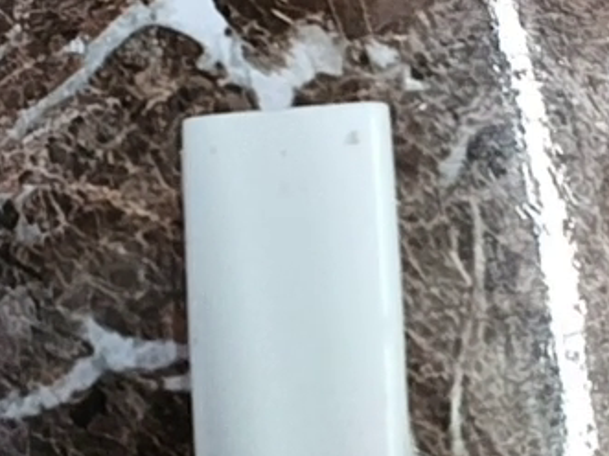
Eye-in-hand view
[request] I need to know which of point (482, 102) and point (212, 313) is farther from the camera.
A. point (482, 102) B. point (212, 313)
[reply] A
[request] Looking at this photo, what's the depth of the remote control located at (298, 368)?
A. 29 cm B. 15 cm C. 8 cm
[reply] C
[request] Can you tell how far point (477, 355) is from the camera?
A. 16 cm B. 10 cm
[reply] B
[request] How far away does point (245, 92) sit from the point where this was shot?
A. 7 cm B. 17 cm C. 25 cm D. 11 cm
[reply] D
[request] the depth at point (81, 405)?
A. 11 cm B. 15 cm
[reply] A
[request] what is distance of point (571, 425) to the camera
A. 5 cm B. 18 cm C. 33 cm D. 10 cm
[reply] D
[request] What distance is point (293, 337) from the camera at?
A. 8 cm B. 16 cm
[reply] A
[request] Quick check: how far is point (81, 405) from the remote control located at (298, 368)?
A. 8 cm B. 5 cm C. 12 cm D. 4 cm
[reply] B
